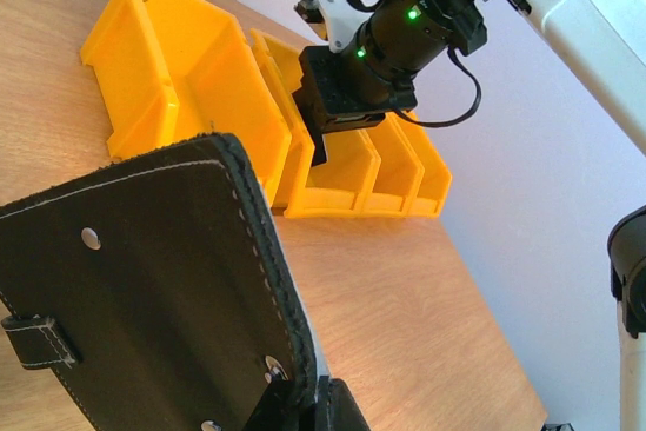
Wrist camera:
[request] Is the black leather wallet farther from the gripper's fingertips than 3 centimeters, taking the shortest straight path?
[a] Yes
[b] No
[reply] a
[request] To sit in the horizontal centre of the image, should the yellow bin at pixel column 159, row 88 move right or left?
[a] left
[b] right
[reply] b
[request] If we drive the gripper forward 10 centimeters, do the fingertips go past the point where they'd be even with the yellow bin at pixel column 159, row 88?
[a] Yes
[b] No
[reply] b
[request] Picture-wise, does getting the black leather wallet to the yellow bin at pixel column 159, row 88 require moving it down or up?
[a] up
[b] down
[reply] a
